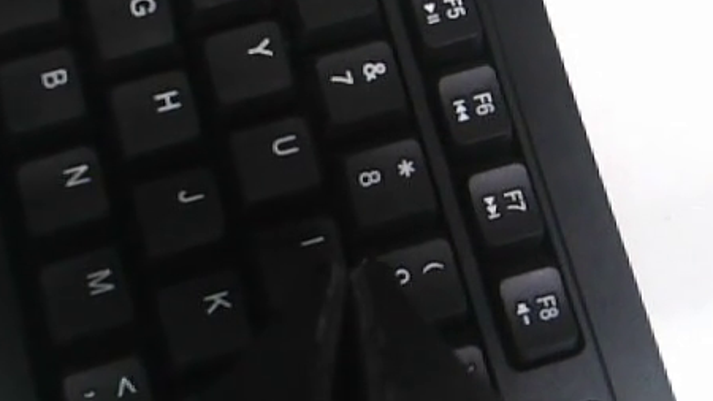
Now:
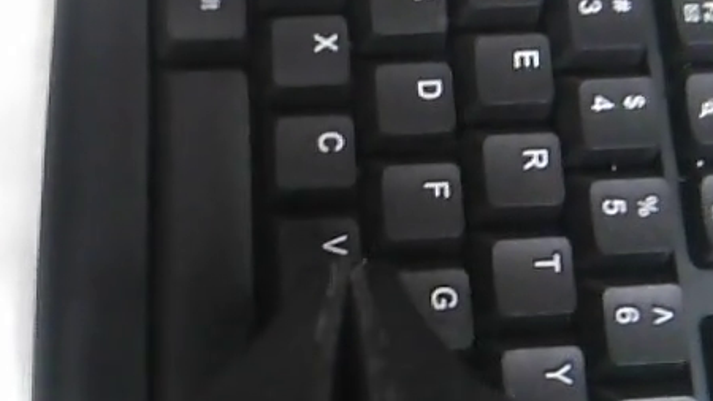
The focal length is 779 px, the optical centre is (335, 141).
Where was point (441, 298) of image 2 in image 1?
[140, 8]
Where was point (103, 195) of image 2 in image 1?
out of view
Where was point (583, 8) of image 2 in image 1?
out of view
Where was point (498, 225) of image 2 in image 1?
out of view
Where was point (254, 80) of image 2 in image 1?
out of view
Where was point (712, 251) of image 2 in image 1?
out of view
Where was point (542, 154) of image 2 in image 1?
out of view
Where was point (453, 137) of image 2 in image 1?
out of view
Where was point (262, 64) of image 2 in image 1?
out of view
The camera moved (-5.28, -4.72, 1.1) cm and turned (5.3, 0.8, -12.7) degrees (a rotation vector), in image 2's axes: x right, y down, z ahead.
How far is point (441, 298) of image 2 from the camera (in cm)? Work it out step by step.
Same point in image 1: (140, 8)
Lens distortion: small
With the camera's turn undone = (140, 8) rotated by (-5.3, -0.8, 12.7) degrees = (157, 40)
Disparity in x = 157 - 441 = -284 px
Pixels from centre = 157 - 335 = -178 px
Depth = (focal length · move right - pixels from centre · move ahead) / disparity = (779 · (-5.28) - (-178) · 1.1) / (-284) = (-4113.12 - (-195.8)) / (-284) = -3917.32 / (-284) = 13.8 cm
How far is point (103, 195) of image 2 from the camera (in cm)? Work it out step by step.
Same point in image 1: out of view, so can't triangulate
Depth ≈ 14.3 cm
